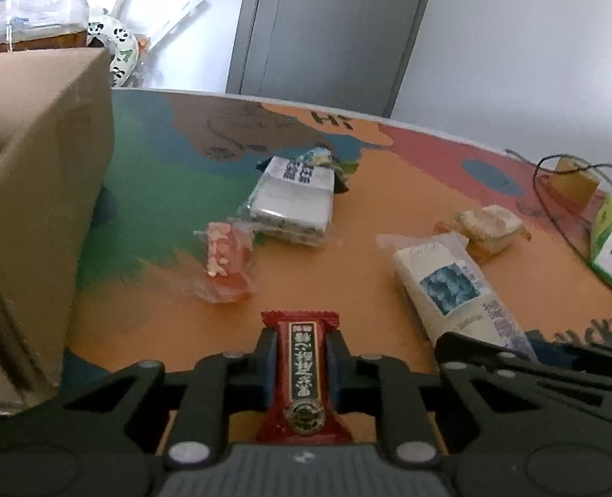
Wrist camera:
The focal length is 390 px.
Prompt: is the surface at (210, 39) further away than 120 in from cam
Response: No.

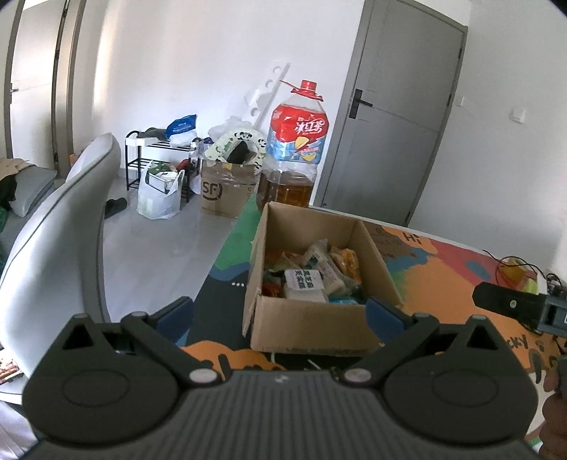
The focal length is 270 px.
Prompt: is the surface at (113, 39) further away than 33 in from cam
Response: Yes.

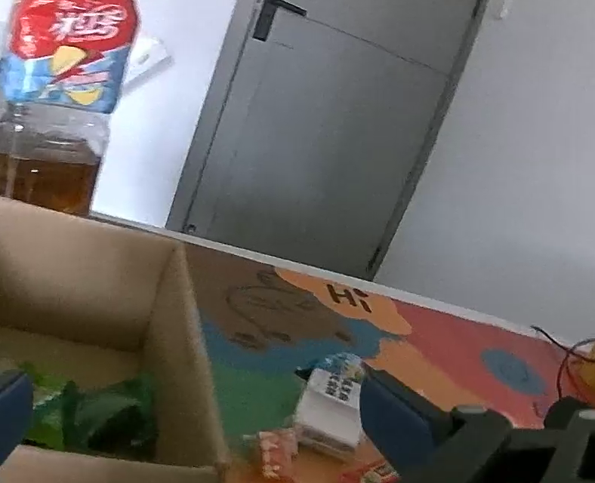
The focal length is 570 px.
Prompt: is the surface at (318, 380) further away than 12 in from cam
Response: Yes.

